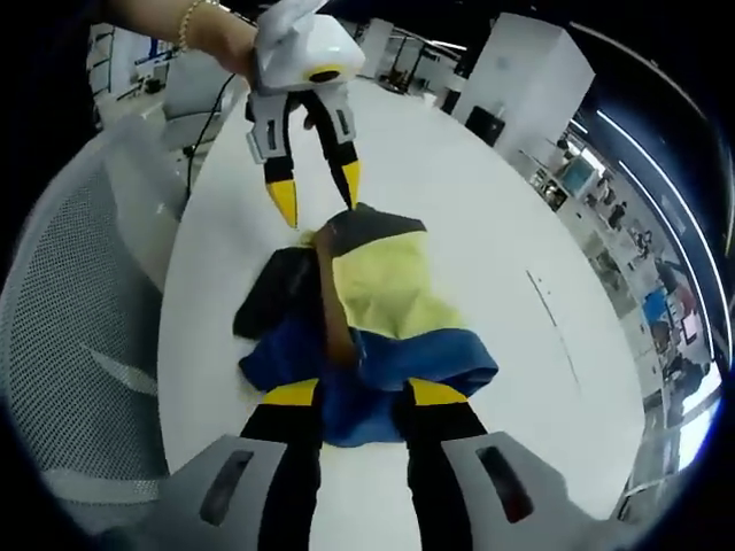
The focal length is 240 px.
From where the camera is, is point (342, 235) the more distant one compared to point (355, 304)?

yes

How far does the table seen at (494, 207) lie from the point of view of this shot in metres? Roughly is fine. Leave out the unit.

0.53

How far is point (481, 274) beyond point (377, 246) as seen from the camera in metres? Roughly is fine. Leave out the unit.

0.10

